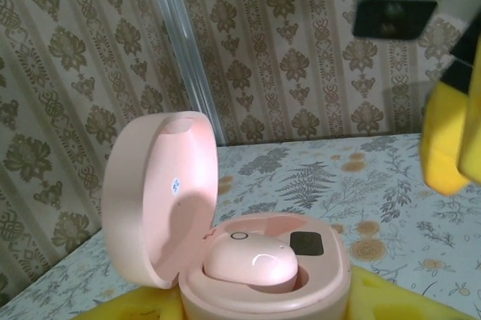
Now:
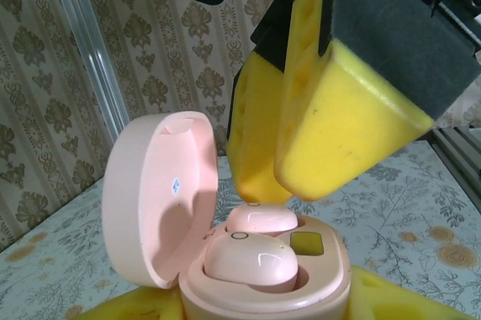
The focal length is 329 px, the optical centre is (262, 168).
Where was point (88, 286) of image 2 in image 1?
hidden
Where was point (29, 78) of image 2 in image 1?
[127, 66]
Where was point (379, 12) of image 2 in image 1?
out of view
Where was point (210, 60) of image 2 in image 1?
[295, 41]
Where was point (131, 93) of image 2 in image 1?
[216, 78]
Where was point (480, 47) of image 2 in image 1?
out of view
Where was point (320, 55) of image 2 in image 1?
moved
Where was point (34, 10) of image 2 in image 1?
[132, 2]
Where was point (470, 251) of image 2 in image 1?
out of view
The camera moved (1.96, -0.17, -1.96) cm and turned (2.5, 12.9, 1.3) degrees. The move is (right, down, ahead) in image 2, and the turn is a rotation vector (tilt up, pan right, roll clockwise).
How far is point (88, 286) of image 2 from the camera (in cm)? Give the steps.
Match in image 1: hidden, so can't triangulate
Depth by eye ≈ 40.8 cm
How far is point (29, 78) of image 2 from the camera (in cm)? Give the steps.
Match in image 1: (127, 66)
Lens distortion: small
With the camera's turn undone = (127, 66) rotated by (-2.5, -12.9, -1.3) degrees = (30, 74)
Disparity in y = 74 − 78 = -4 px, too small to triangulate
Depth by eye ≈ 60.6 cm
